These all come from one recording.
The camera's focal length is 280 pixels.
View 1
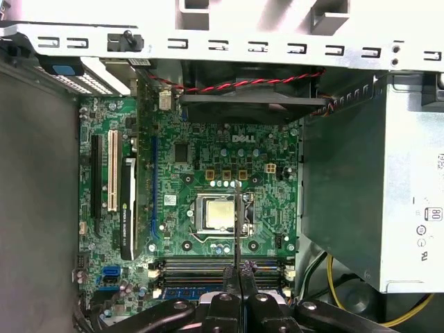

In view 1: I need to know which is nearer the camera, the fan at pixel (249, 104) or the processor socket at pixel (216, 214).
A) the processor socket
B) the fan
B
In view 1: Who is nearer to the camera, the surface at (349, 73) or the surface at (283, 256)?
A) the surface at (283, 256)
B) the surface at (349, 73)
B
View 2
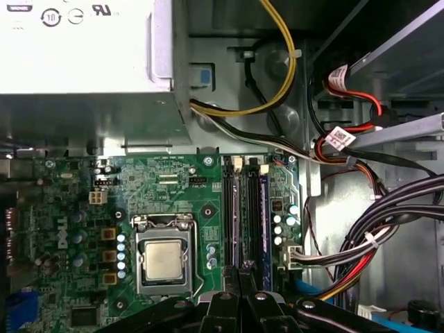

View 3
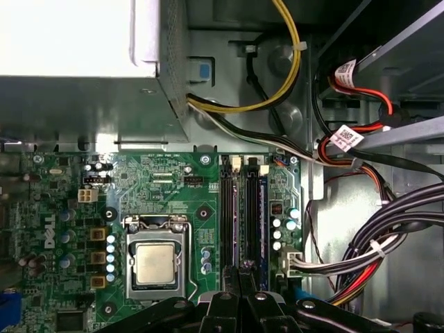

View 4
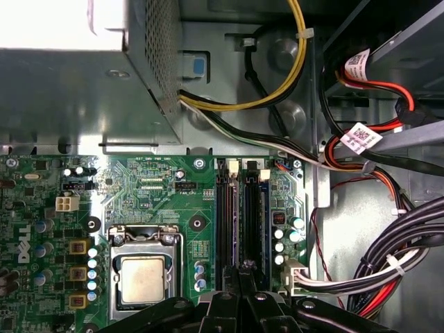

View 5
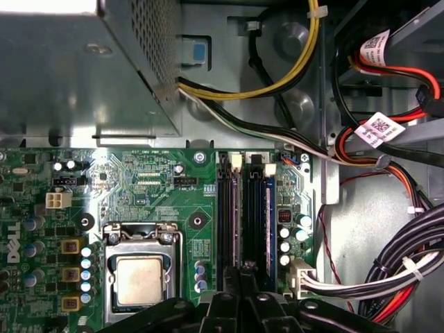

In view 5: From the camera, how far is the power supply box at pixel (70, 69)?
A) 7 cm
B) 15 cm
A
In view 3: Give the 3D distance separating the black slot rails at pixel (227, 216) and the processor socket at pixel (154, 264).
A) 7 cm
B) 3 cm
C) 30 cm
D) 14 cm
A
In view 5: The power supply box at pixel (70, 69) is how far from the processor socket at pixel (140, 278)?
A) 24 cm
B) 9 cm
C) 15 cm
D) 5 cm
C
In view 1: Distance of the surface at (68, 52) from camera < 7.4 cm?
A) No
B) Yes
A
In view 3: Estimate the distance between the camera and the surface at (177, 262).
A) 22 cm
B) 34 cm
A
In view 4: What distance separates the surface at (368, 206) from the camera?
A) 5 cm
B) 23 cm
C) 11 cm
B
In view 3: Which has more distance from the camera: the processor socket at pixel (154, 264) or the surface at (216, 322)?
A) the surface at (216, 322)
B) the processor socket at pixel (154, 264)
B
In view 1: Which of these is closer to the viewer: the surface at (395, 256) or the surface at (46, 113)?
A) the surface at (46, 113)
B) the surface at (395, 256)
B
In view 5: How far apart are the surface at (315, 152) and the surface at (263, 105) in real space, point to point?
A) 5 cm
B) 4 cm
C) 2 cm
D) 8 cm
A
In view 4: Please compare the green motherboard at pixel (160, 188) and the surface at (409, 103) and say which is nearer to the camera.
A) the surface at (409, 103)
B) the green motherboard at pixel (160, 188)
A
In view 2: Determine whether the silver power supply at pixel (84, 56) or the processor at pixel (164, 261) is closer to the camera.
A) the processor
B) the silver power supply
B
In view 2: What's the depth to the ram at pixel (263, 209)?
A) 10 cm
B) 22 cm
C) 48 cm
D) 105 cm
B
